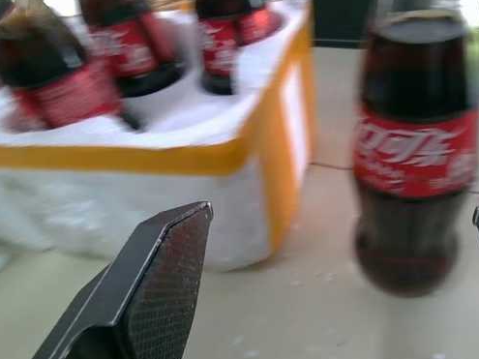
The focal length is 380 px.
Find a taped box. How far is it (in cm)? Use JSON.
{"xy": [72, 188], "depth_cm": 19.4}
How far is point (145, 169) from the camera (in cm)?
17.1
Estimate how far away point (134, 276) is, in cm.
6.3
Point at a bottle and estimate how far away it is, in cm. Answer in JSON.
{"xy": [422, 74], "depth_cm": 13.7}
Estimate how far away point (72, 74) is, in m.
0.191
